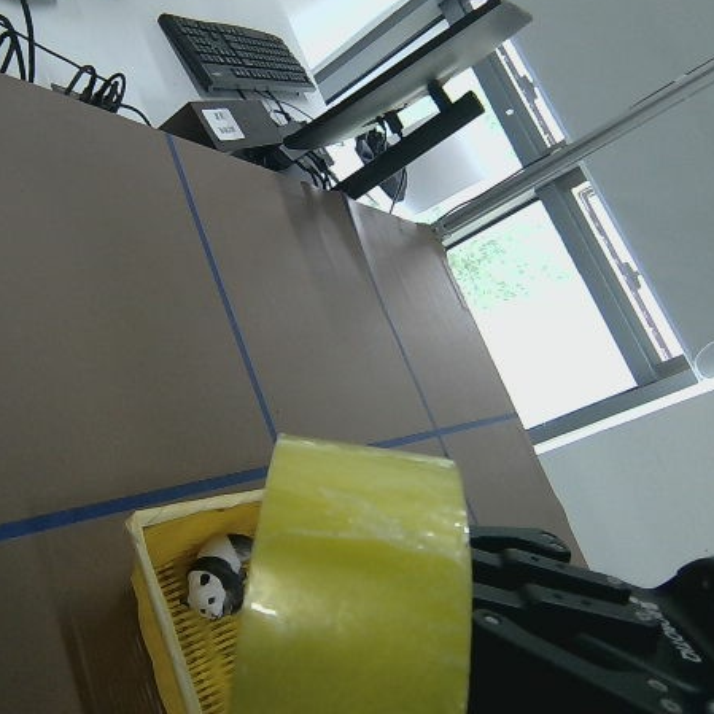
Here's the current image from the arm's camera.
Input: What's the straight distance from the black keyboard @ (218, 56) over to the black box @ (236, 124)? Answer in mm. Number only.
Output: 247
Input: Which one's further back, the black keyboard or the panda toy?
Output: black keyboard
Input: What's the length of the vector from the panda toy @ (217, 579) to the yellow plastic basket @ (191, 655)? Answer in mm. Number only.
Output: 55
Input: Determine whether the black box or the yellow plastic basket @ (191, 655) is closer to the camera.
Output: yellow plastic basket
